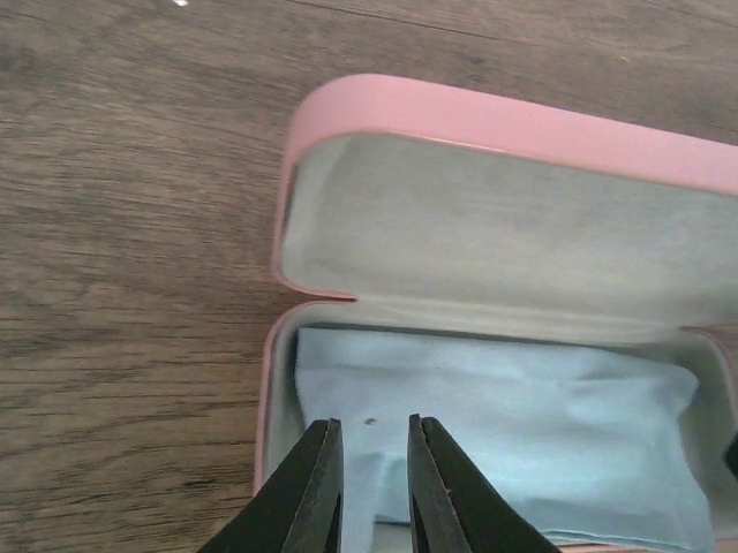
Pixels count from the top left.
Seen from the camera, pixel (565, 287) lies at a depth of 14.0 centimetres.
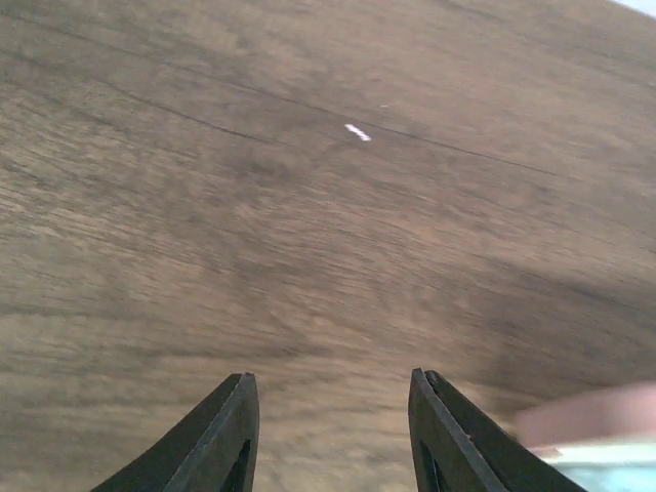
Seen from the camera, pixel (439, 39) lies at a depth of 28.2 centimetres.
